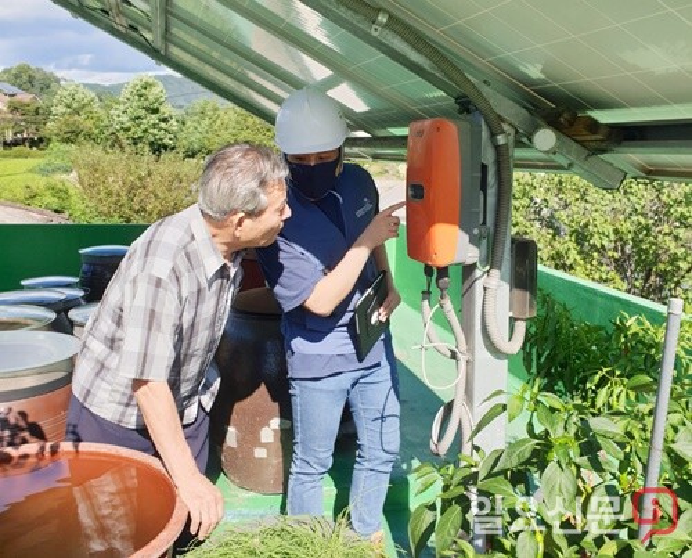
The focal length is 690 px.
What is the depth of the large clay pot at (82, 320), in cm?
386.1
